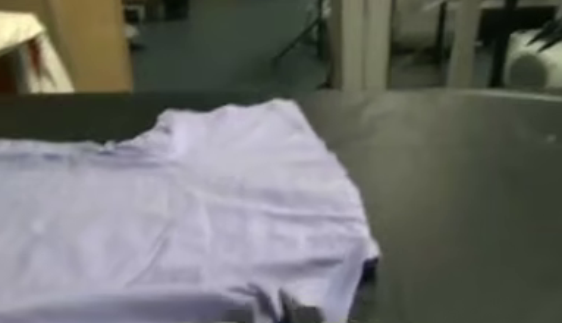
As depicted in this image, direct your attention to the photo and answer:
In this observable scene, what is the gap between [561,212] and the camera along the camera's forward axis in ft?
1.126

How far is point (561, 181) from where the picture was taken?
378mm

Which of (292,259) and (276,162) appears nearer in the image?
(292,259)

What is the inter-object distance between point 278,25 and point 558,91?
3.995 m

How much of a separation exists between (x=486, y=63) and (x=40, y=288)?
319.2 centimetres

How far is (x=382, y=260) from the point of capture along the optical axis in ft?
0.990

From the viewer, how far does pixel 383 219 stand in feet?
1.123

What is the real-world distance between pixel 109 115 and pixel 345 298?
0.371m

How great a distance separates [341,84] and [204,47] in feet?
8.983

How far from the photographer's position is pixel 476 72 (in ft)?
9.671

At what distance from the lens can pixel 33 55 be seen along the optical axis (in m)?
1.191

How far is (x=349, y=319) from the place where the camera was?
26.9cm

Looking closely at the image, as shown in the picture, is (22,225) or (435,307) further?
(22,225)

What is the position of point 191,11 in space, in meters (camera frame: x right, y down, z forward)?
(-0.942, -1.555, 5.092)

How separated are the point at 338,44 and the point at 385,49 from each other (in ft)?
0.486

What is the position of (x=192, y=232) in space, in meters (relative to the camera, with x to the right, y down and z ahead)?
(-0.058, 0.047, 0.312)

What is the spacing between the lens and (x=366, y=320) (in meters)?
0.263

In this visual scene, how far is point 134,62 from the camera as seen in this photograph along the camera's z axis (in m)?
3.576

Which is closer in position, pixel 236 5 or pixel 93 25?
pixel 93 25

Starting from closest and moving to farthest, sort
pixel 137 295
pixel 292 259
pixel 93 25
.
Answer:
pixel 137 295 < pixel 292 259 < pixel 93 25

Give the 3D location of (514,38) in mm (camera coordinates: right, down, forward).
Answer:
(1146, -598, 2508)

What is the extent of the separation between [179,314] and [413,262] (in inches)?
5.77

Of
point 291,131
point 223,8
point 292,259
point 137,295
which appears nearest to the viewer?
point 137,295
